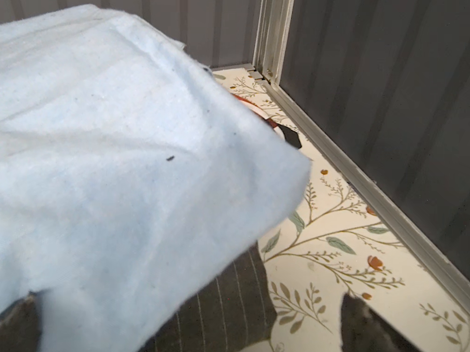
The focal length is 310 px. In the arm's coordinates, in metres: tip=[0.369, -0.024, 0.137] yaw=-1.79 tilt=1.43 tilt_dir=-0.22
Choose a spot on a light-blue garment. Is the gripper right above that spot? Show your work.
Light-blue garment: at (94, 178)
Going straight down, the gripper lands at: (194, 316)
Error right in the image ≈ -0.035 m
Error up in the image ≈ 0.034 m
Image right, in the arm's axes = (cos(yaw), sin(yaw)) = (cos(-1.79), sin(-1.79)) = (-0.217, -0.976)
Image up, in the arm's axes = (-sin(yaw), cos(yaw)) = (0.976, -0.217)
Move = error right × image right + error up × image up = -0.035 × (-0.217, -0.976) + 0.034 × (0.976, -0.217) = (0.041, 0.027) m
Target = tip + move = (0.369, -0.024) + (0.041, 0.027) = (0.410, 0.003) m
Length of the move = √(0.041² + 0.027²) = 0.049 m
Lined up (within 0.02 m)? 0.049 ≥ 0.02, so no
